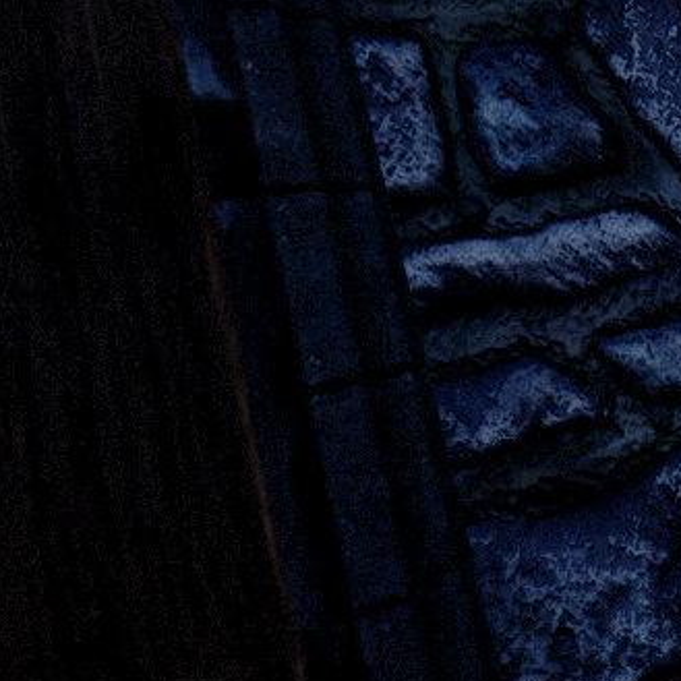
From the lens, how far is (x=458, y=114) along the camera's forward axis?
3.77 ft

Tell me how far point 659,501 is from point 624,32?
96 cm

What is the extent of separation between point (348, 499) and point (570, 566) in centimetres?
69

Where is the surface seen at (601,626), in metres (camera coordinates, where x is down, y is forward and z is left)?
(0.47, 1.12, -0.44)

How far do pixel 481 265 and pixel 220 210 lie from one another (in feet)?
2.07

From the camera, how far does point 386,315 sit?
632mm

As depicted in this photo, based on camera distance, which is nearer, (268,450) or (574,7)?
(268,450)

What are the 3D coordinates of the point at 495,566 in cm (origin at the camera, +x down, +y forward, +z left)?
(35, 108, -25)

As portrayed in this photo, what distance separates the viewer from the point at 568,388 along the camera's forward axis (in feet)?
3.77

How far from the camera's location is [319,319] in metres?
0.59

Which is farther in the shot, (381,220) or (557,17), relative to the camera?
(557,17)

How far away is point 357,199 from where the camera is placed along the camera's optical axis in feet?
2.09

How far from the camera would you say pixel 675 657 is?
1.15 m

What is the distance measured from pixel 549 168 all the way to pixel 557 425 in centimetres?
48

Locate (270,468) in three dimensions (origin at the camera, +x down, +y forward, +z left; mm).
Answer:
(107, 593, 56)

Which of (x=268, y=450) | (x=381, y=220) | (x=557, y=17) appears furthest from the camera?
(x=557, y=17)

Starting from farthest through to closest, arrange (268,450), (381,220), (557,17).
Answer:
(557,17) → (381,220) → (268,450)

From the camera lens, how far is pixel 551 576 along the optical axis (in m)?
1.10

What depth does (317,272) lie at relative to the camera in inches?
23.5

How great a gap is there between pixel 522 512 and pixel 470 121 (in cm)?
69

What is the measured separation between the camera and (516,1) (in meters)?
1.22
